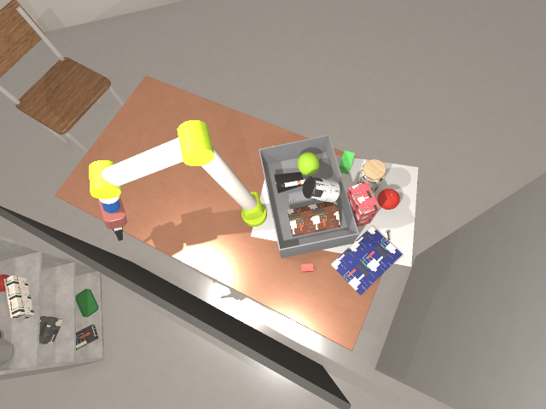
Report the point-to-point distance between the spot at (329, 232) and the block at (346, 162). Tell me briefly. 0.267 metres or so.
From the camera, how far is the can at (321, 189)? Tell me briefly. It's 1.080 metres away.
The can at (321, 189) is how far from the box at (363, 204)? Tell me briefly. I'd say 0.139 metres.
